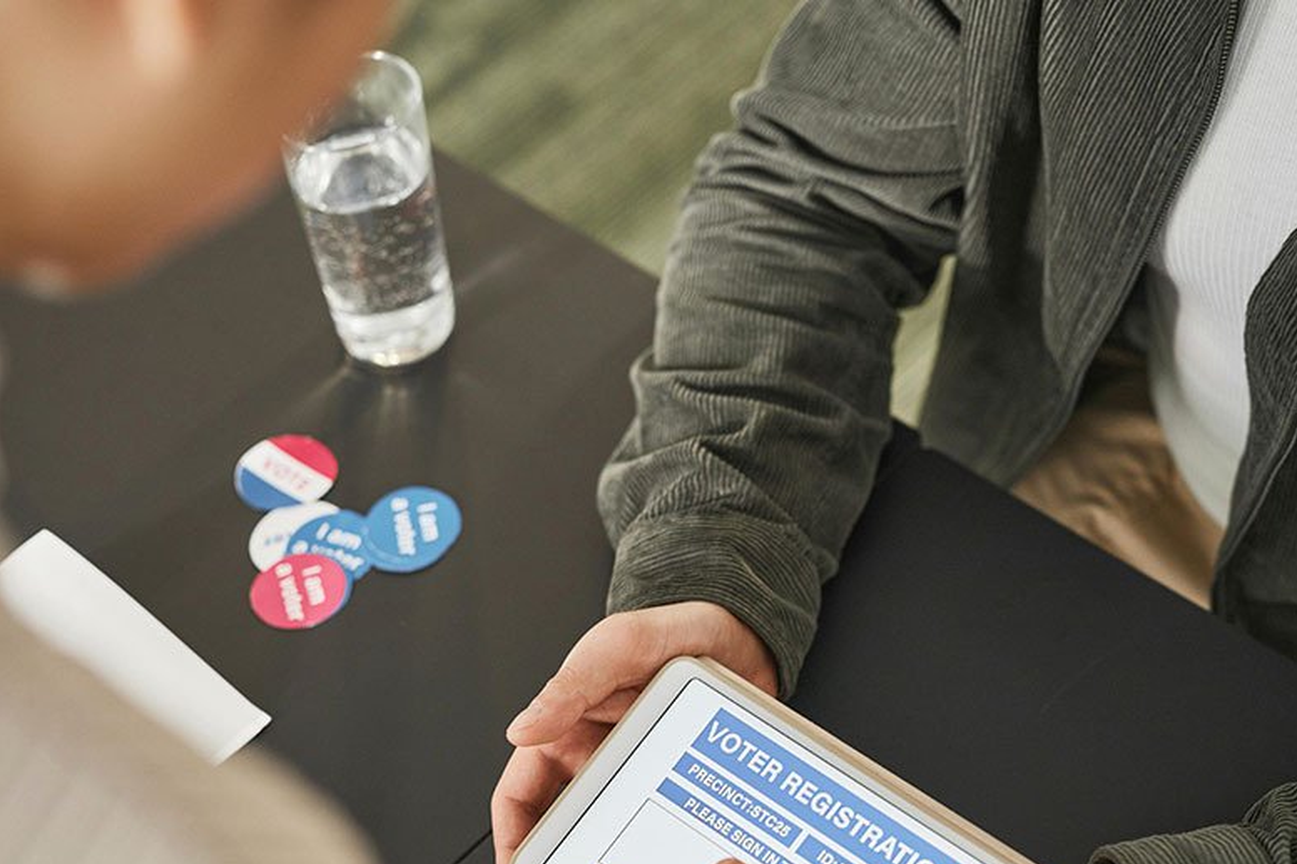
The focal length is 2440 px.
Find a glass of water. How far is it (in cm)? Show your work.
Location: (376, 216)
Edges: (363, 62), (393, 363)
Size in pixels = sqrt((393 - 363)^2 + (363 - 62)^2) = 302 px
Actual size ≈ 14.6 cm
Depth = focal length * actual size / size in pixels = 2440 * 14.6 / 302 = 118.0 cm
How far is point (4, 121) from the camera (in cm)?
52.7
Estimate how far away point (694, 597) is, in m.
1.05
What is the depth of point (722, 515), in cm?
108.2
